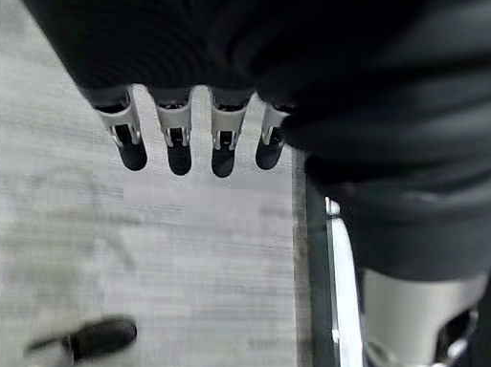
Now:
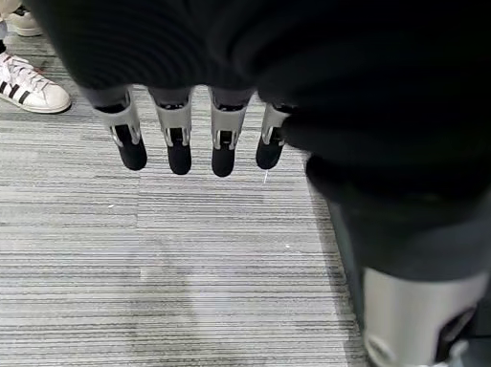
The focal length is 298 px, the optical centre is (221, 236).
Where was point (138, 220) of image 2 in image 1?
hidden
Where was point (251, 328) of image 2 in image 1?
[226, 207]
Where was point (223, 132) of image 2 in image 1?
on the gripper
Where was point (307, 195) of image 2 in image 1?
hidden
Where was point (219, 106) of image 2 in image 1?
on the gripper
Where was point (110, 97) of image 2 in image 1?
on the gripper
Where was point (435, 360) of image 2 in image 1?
on the gripper
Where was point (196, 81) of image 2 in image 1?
on the gripper
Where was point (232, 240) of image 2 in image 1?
hidden
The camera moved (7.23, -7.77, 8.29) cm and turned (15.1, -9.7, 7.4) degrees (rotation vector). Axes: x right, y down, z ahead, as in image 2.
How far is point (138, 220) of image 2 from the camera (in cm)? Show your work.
In image 1: hidden, so can't triangulate
Estimated depth ≈ 67.1 cm
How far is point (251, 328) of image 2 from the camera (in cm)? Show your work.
In image 1: (226, 207)
Lens distortion: small
Without the rotation = (226, 207) rotated by (-15.1, 9.7, -7.4) degrees = (279, 282)
Shift in y = 282 - 328 = -46 px
Pixels from centre = 282 - 236 = 46 px
Depth = (focal length × move down - pixels from centre × move ahead) / shift = (298 × (-7.77) - 46 × 8.29) / (-46) = (-2315.46 - 381.34) / (-46) = -2696.8 / (-46) = 58.6 cm
